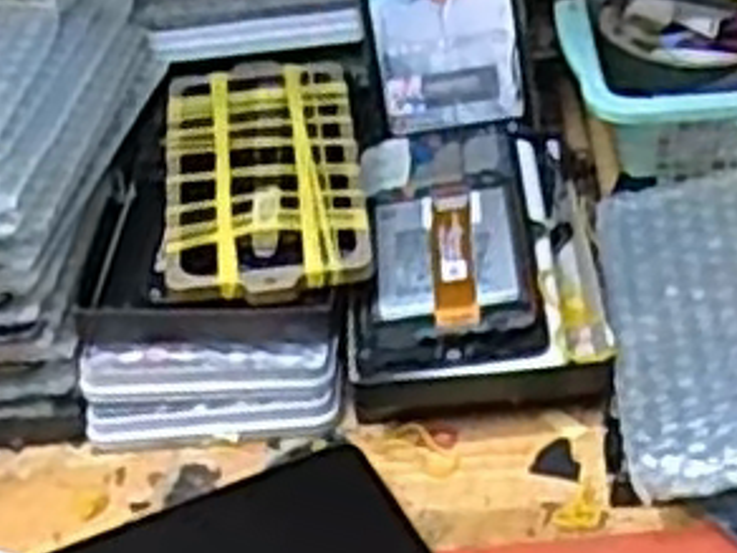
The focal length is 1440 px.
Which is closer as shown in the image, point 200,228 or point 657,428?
point 657,428

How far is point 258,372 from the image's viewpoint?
21.77 inches

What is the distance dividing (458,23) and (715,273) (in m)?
0.175

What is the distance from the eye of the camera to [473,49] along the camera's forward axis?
0.652m

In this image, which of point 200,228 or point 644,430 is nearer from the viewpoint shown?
point 644,430

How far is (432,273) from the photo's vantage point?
1.876 feet

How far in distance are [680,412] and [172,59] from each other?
0.289 metres

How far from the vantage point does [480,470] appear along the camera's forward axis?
1.768ft

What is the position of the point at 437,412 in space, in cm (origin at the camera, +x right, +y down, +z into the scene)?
(2.7, 5.3, 56.3)

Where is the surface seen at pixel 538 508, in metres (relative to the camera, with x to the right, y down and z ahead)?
(0.062, 0.085, 0.520)

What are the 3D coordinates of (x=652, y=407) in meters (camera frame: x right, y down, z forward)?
(0.102, 0.047, 0.511)

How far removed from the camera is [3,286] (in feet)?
1.749

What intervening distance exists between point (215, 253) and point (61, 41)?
0.368 feet

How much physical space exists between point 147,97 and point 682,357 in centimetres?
26.6

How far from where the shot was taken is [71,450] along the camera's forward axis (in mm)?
577

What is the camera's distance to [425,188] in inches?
24.46

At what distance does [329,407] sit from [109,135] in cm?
14.9

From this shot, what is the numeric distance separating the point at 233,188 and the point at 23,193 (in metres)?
0.093

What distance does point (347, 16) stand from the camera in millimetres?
656

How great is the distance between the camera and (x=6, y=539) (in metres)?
0.548

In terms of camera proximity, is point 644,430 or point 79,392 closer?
point 644,430
